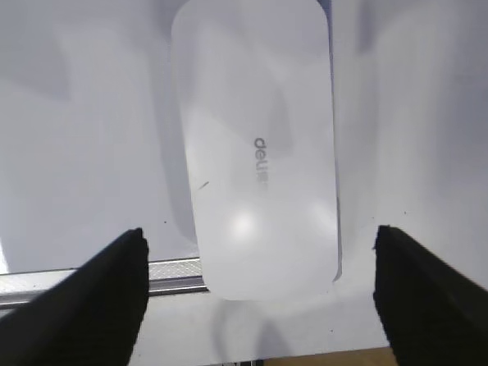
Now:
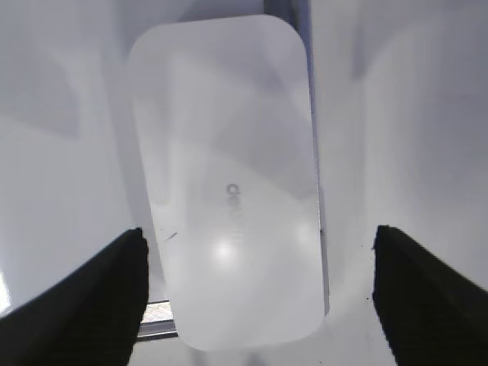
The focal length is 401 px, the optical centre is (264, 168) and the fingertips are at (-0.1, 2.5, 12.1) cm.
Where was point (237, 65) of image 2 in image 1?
[267, 34]
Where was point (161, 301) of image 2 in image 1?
[191, 258]
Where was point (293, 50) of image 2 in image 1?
[316, 23]
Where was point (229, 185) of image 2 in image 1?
[256, 139]
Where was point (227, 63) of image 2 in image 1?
[258, 33]
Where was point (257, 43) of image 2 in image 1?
[285, 15]
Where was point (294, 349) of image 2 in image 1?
[307, 315]
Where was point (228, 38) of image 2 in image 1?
[260, 10]
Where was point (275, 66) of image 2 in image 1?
[300, 36]
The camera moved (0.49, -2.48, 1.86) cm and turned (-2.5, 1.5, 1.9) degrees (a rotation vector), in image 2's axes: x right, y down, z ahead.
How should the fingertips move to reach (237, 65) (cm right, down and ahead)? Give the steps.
Same point in image 1: (267, 34)
Lens distortion: small
Without the rotation = (267, 34) rotated by (2.5, -1.5, -1.9) degrees = (252, 14)
Shift in y = 14 - 65 = -51 px
Pixels from centre = 14 - 168 = -154 px
Depth = (focal length × move down - pixels from centre × move ahead) / shift = (401 × (-2.48) - (-154) × 1.86) / (-51) = (-994.48 - (-286.44)) / (-51) = -708.04 / (-51) = 13.9 cm
Right of the camera = (x - centre x) × depth / focal length = (237 - 264) × 13.9 / 401 = -0.9 cm
Down from the camera = (y - centre y) × depth / focal length = (65 - 168) × 13.9 / 401 = -3.6 cm
From the fingertips = (right, down, depth) - fingertips = (-0.9, -3.6, 13.9) - (-0.1, 2.5, 12.1) = (-0.8, -6.1, 1.8) cm
If I closed now, would that point be between the fingertips? no
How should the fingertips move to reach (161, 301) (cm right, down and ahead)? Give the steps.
Same point in image 1: (191, 258)
Lens distortion: small
Without the rotation = (191, 258) rotated by (2.5, -1.5, -1.9) degrees = (184, 243)
Shift in y = 243 - 301 = -58 px
Pixels from centre = 243 - 168 = 75 px
Depth = (focal length × move down - pixels from centre × move ahead) / shift = (401 × (-2.48) - 75 × 1.86) / (-58) = (-994.48 - 139.5) / (-58) = -1133.98 / (-58) = 19.6 cm
Right of the camera = (x - centre x) × depth / focal length = (161 - 264) × 19.6 / 401 = -5.0 cm
Down from the camera = (y - centre y) × depth / focal length = (301 - 168) × 19.6 / 401 = 6.5 cm
From the fingertips = (right, down, depth) - fingertips = (-5.0, 6.5, 19.6) - (-0.1, 2.5, 12.1) = (-4.9, 4.0, 7.5) cm
If I closed now, would that point be between the fingertips? no
